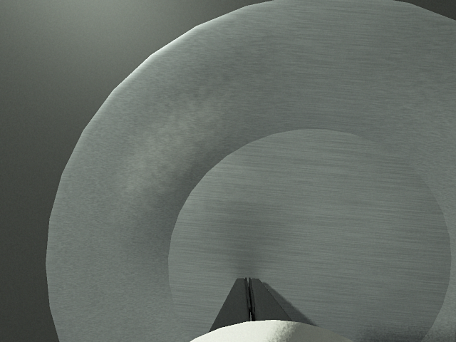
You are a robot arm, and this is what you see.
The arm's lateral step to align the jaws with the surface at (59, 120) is 9 cm left.
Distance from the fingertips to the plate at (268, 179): 5 cm.
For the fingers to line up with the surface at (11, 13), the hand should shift 11 cm left.
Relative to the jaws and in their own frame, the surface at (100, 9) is 7 cm left, 13 cm up and 1 cm forward.
